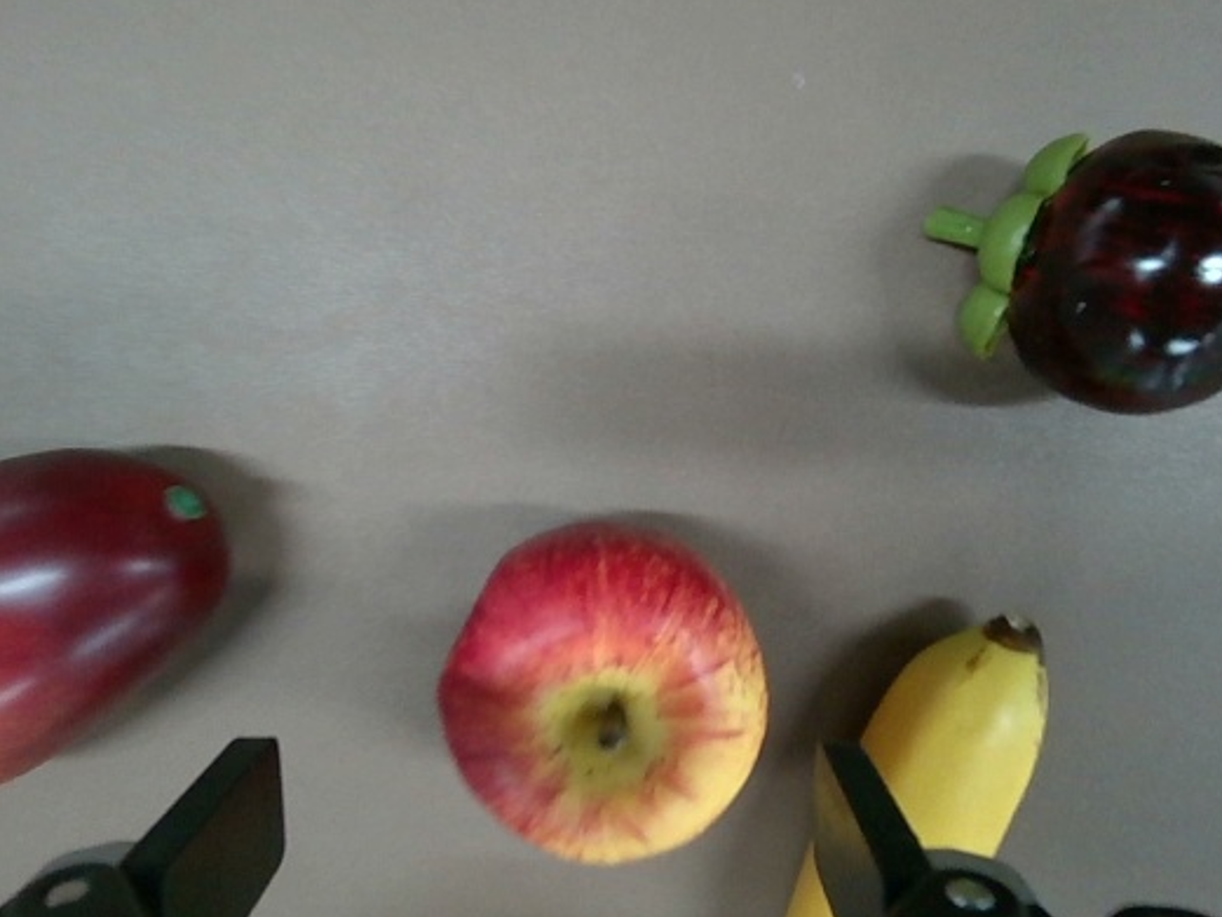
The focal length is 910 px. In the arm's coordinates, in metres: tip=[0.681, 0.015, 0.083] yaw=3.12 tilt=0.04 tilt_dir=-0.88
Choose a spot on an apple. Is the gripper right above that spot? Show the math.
Apple: pixel (603, 688)
Spot straight below the gripper: (559, 741)
Offset right in the picture ≈ 0.009 m
Offset up in the picture ≈ 0.010 m
Picture right, in the arm's axes = (cos(yaw), sin(yaw)) = (cos(3.12), sin(3.12)) = (-1.000, 0.022)
Picture up, in the arm's axes = (-sin(yaw), cos(yaw)) = (-0.022, -1.000)
Move = offset right · picture right + offset up · picture up = 0.009 · (-1.000, 0.022) + 0.010 · (-0.022, -1.000) = (-0.009, -0.010) m
Goal = tip + move = (0.681, 0.015) + (-0.009, -0.010) = (0.672, 0.005) m
Distance to move = √((-0.009)² + (-0.010)²) = 0.013 m
Lined up (within 0.02 m)? 0.013 < 0.02, so yes
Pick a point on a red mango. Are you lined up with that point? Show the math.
Red mango: pixel (24, 615)
Spot straight below the gripper: (559, 741)
Offset right in the picture ≈ -0.118 m
Offset up in the picture ≈ 0.025 m
Picture right, in the arm's axes = (cos(yaw), sin(yaw)) = (cos(3.12), sin(3.12)) = (-1.000, 0.022)
Picture up, in the arm's axes = (-sin(yaw), cos(yaw)) = (-0.022, -1.000)
Move = offset right · picture right + offset up · picture up = -0.118 · (-1.000, 0.022) + 0.025 · (-0.022, -1.000) = (0.117, -0.028) m
Goal = tip + move = (0.681, 0.015) + (0.117, -0.028) = (0.798, -0.013) m
Distance to move = √(0.117² + (-0.028)²) = 0.120 m
Lined up (within 0.02 m)? 0.120 ≥ 0.02, so no
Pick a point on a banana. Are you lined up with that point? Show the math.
Banana: pixel (932, 777)
Spot straight below the gripper: (559, 741)
Offset right in the picture ≈ 0.085 m
Offset up in the picture ≈ -0.020 m
Picture right, in the arm's axes = (cos(yaw), sin(yaw)) = (cos(3.12), sin(3.12)) = (-1.000, 0.022)
Picture up, in the arm's axes = (-sin(yaw), cos(yaw)) = (-0.022, -1.000)
Move = offset right · picture right + offset up · picture up = 0.085 · (-1.000, 0.022) + (-0.020) · (-0.022, -1.000) = (-0.085, 0.022) m
Goal = tip + move = (0.681, 0.015) + (-0.085, 0.022) = (0.596, 0.037) m
Distance to move = √((-0.085)² + 0.022²) = 0.088 m
Lined up (within 0.02 m)? 0.088 ≥ 0.02, so no
